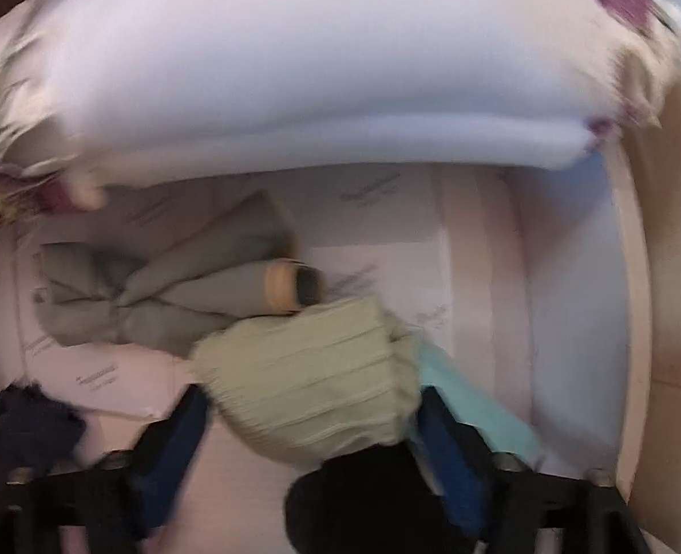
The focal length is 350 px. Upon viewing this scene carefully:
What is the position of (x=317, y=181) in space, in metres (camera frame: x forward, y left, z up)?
(0.207, 0.013, 0.057)

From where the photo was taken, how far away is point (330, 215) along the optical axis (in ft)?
0.67

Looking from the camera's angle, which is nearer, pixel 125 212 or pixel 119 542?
pixel 119 542

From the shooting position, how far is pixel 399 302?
0.20 m

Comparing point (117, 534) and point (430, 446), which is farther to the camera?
point (430, 446)

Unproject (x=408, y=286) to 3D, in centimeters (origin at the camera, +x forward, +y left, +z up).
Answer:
(19.9, -3.9, -0.5)

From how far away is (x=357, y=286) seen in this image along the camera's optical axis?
0.20 metres

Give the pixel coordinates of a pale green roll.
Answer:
(314, 382)

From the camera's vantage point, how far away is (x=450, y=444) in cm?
8.8

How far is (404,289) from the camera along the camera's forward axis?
0.20m

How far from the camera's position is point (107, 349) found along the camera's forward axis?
182mm

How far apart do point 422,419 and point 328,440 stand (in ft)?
0.10

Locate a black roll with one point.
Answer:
(371, 526)

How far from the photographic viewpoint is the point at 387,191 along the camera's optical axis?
0.21 m

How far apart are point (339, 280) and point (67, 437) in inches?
8.54

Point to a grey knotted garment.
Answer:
[154, 291]

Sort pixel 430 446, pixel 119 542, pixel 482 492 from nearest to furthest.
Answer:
1. pixel 119 542
2. pixel 482 492
3. pixel 430 446

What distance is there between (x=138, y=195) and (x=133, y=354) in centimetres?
10.5

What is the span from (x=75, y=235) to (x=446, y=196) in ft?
0.84

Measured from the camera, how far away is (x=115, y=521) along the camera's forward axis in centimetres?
4.8
